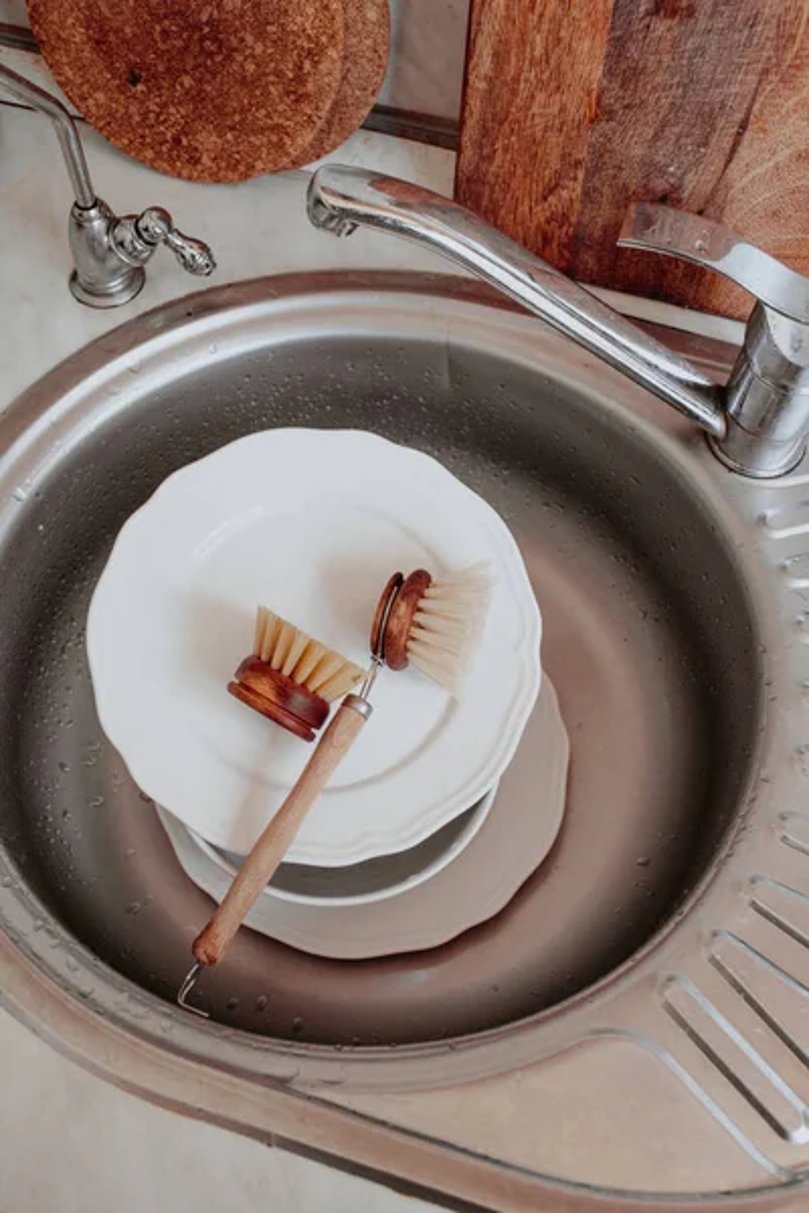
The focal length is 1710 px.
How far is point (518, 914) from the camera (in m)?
0.965
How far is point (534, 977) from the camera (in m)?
0.940
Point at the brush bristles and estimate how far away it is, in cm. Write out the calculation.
Position in the image: (450, 625)
Edge pixels: (431, 678), (472, 565)
Span in pixels = √((472 - 431)² + (678 - 565)²) = 120 px
Real span ≈ 6.4 cm
Distance = focal length × real span / span in pixels = 1710 × 6.4 / 120 = 91.2 cm
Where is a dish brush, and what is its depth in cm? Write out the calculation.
Position in the image: (393, 641)
Edge pixels: (178, 1001), (474, 565)
Span in pixels = √((474 - 178)² + (1001 - 565)²) = 527 px
Real span ≈ 28.0 cm
Distance = focal length × real span / span in pixels = 1710 × 28.0 / 527 = 90.9 cm
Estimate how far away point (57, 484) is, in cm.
100.3
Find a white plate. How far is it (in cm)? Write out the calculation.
Position in the image: (330, 591)
Edge pixels: (112, 558), (520, 732)
Span in pixels = √((520 - 112)² + (732 - 558)²) = 444 px
Real span ≈ 24.4 cm
Distance = focal length × real span / span in pixels = 1710 × 24.4 / 444 = 94.0 cm
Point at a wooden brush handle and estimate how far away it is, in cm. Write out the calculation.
Position in the image: (282, 831)
Edge pixels: (201, 961), (363, 700)
Span in pixels = √((363 - 201)² + (961 - 700)²) = 307 px
Real span ≈ 15.3 cm
Distance = focal length × real span / span in pixels = 1710 × 15.3 / 307 = 85.2 cm
